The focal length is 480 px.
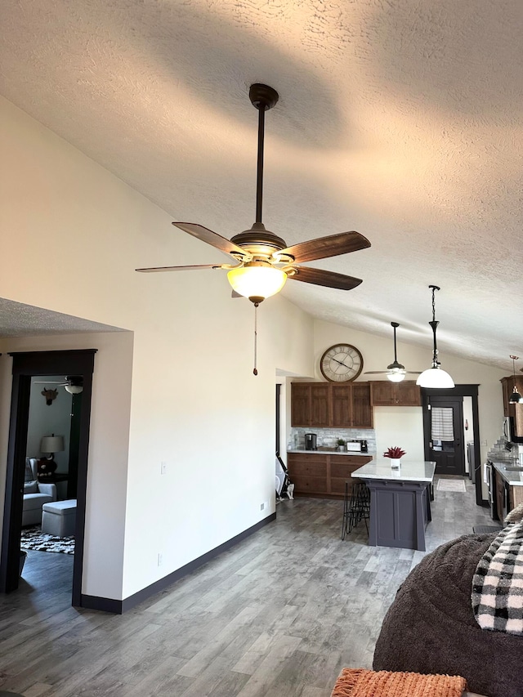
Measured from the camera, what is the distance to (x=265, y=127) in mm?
2416

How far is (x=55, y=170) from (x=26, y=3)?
1409 millimetres

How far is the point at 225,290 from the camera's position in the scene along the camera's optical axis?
5727 millimetres

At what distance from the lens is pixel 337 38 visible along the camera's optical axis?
5.42 ft

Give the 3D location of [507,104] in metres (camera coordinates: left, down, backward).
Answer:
(-0.88, -0.87, -1.71)

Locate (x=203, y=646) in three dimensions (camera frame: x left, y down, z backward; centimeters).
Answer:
(40, 209, -335)

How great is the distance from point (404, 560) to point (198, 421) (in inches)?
108

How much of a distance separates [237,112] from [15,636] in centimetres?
382

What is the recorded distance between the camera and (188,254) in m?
4.94

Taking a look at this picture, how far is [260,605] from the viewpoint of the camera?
409 cm

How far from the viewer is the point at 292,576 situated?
4797mm

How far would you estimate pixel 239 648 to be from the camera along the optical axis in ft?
11.0

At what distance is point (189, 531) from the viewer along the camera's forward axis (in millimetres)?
4828

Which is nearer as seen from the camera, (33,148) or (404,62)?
(404,62)

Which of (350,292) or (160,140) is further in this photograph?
(350,292)

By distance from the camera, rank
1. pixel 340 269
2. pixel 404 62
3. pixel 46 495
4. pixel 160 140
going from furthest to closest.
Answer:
pixel 46 495 → pixel 340 269 → pixel 160 140 → pixel 404 62

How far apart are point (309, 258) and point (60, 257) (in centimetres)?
198

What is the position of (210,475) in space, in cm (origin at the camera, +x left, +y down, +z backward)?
(56, 140, -525)

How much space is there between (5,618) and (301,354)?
595 cm

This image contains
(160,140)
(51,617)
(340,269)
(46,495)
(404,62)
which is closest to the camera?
(404,62)

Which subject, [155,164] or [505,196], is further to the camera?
[155,164]

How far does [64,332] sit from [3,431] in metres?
1.14

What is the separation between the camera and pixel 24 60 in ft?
7.83
